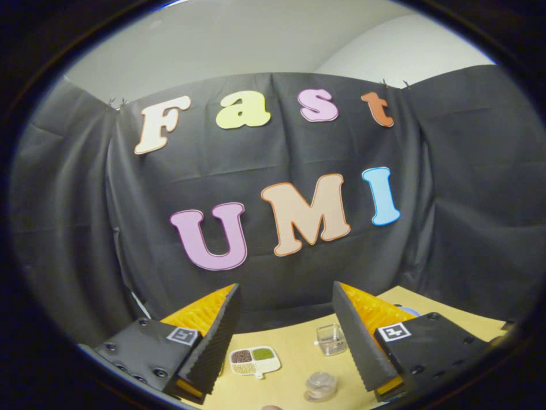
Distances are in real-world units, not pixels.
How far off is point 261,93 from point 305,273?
90.2cm

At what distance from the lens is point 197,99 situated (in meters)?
0.68

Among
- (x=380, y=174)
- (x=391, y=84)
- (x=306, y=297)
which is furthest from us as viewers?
(x=391, y=84)

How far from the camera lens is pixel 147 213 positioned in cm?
60.8

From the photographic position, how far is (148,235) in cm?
60.1

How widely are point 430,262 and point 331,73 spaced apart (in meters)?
1.69

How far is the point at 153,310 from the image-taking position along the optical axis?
556mm

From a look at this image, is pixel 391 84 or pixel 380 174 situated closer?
pixel 380 174

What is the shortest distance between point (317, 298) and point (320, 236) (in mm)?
312

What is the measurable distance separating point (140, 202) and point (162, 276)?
334mm

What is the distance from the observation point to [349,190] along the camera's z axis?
735 mm

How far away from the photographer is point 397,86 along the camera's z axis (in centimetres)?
98.7

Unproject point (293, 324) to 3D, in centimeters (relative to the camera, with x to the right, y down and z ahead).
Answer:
(7.3, 58.8, 66.2)

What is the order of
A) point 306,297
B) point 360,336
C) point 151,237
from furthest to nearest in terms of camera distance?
point 306,297, point 151,237, point 360,336

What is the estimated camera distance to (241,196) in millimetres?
667

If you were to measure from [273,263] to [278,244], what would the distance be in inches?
3.48

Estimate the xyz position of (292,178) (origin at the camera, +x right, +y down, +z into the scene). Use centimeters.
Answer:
(7.2, -11.5, 70.2)

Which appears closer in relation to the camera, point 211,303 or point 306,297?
point 211,303

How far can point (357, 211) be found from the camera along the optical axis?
2.403 ft

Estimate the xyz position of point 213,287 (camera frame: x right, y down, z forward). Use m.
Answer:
(-0.233, 0.349, 0.629)

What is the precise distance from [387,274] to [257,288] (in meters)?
0.61

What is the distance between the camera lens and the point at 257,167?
68.6 cm
